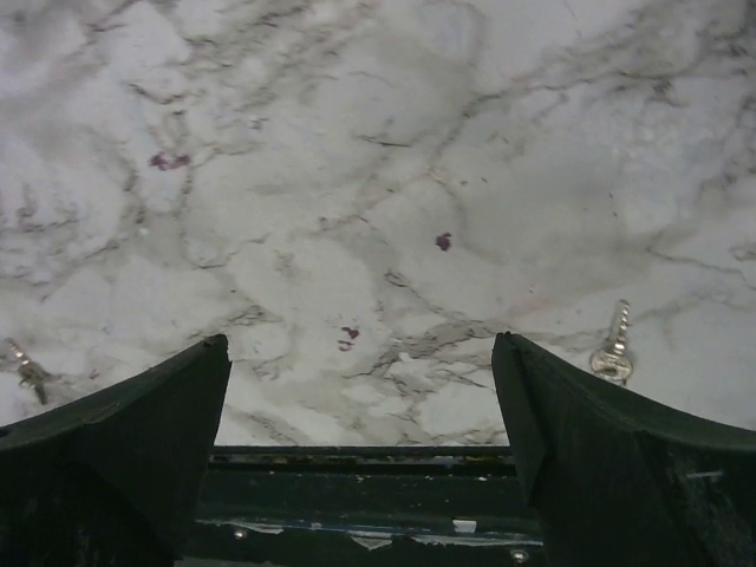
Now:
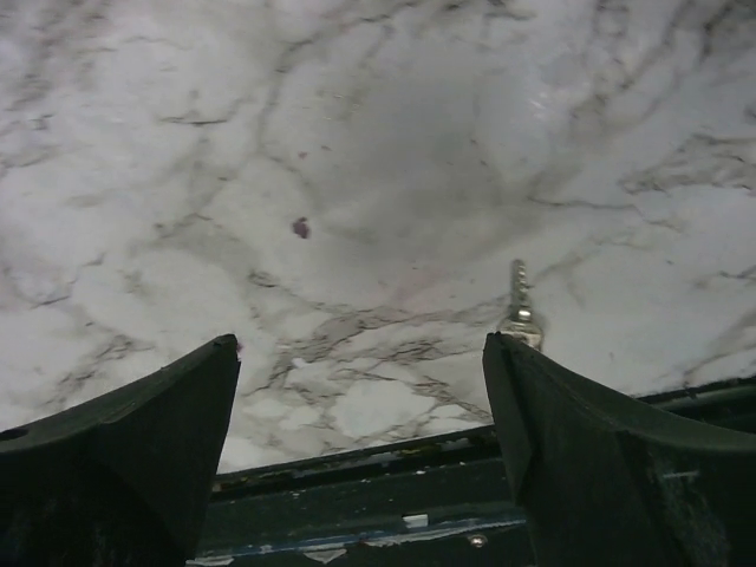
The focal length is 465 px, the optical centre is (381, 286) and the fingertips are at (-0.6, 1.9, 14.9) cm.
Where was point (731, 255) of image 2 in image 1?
out of view
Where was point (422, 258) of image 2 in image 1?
[540, 284]
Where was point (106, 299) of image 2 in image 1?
[256, 273]
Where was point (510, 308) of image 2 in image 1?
[606, 341]
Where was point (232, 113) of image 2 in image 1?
[415, 141]
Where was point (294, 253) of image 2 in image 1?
[431, 261]
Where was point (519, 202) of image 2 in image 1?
[636, 251]
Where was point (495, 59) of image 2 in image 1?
[646, 133]
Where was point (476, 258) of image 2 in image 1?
[587, 292]
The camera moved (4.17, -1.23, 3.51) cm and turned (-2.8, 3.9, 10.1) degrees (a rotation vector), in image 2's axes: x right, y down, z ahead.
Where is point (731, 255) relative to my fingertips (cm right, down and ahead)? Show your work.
Match in image 1: out of view, so can't triangulate
Depth ~ 17.7 cm
Right of the camera ~ 13.5 cm
Down from the camera ~ -1.2 cm
From the fingertips = (right, down, depth) - fingertips = (13.5, -1.2, 17.7) - (-0.6, 1.9, 14.9) = (14.1, -3.1, 2.8) cm
Would the fingertips close on that exact spot? no
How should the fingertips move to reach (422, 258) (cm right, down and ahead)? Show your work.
Match in image 1: (540, 284)
Lens distortion: small
With the camera's turn undone = (540, 284) rotated by (2.8, -3.9, -10.1) degrees = (501, 237)
Shift in x = 501 - 422 = 79 px
Pixels from centre = 501 - 381 = 120 px
Depth = (focal length * move right - pixels from centre * move ahead) / shift = (465 * 4.17 - 120 * 3.51) / 79 = (1939.05 - 421.2) / 79 = 1517.85 / 79 = 19.2 cm
Right of the camera = (x - centre x) * depth / focal length = (422 - 381) * 19.2 / 465 = 1.7 cm
Down from the camera = (y - centre y) * depth / focal length = (258 - 286) * 19.2 / 465 = -1.2 cm
From the fingertips = (right, down, depth) - fingertips = (1.7, -1.2, 19.2) - (-0.6, 1.9, 14.9) = (2.3, -3.1, 4.3) cm
Would the fingertips close on that exact spot? no
